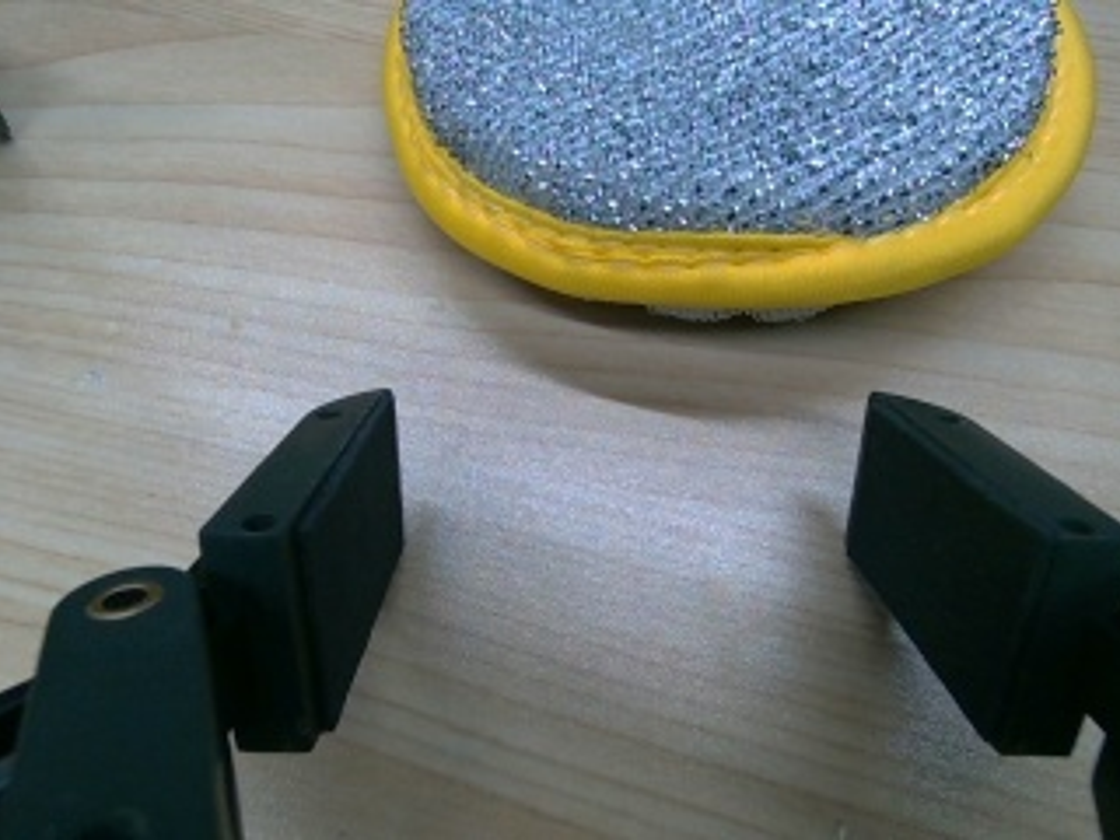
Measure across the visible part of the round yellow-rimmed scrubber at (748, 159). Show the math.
Physical span ≈ 10.4 cm
Opposite edges: (400, 159), (1079, 159)
Span in pixels = 1079 - 400 = 679 px
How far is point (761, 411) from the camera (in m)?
0.117
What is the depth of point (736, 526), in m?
0.108
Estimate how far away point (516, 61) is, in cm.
11.5
